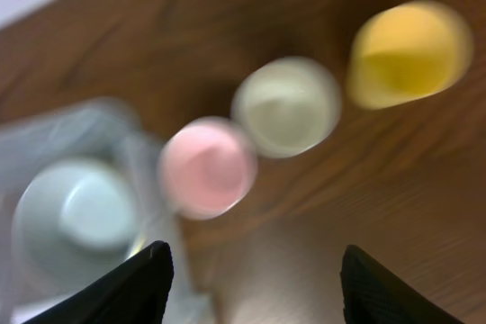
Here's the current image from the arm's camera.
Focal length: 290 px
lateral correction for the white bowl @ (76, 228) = left
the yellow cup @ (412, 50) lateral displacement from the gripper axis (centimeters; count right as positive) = 13.5
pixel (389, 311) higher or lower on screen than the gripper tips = lower
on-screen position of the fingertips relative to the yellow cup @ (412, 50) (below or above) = below
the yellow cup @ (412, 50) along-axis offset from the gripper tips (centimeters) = 19.4
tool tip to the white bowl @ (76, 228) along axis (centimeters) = 18.6
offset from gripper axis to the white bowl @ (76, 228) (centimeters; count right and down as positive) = -19.5, 12.9
